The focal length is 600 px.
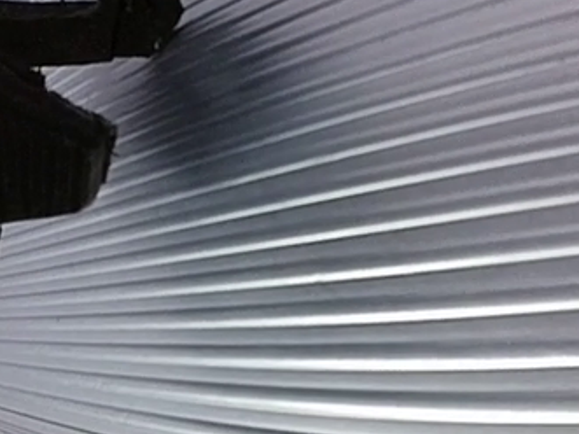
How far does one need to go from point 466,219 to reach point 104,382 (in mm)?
61

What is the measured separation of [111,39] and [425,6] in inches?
2.46

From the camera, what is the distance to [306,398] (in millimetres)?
61

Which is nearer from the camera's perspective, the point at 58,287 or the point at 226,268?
the point at 226,268

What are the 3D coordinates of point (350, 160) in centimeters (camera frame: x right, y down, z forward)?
(0.7, -0.6, 6.7)

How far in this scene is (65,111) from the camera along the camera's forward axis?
0.226 ft

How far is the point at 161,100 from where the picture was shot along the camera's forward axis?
0.10 metres

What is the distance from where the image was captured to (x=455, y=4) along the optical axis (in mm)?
63

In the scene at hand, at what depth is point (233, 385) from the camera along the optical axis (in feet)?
0.23

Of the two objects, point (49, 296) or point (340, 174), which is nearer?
point (340, 174)

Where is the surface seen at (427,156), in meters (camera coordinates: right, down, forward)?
(0.014, -0.006, 0.060)

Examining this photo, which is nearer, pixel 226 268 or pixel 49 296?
pixel 226 268

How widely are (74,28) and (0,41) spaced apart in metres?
0.02

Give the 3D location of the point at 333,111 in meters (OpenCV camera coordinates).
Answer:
(0.005, -0.013, 0.071)

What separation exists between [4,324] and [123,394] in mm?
53

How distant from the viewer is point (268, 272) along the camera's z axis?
2.77 inches

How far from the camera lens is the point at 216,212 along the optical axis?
0.08 metres

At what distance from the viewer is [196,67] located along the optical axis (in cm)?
9.5

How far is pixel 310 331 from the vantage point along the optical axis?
6.4 cm

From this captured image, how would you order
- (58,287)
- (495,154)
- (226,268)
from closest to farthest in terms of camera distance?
(495,154), (226,268), (58,287)

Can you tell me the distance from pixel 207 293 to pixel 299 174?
2.0 cm

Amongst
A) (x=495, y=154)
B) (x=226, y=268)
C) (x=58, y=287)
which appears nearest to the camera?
(x=495, y=154)
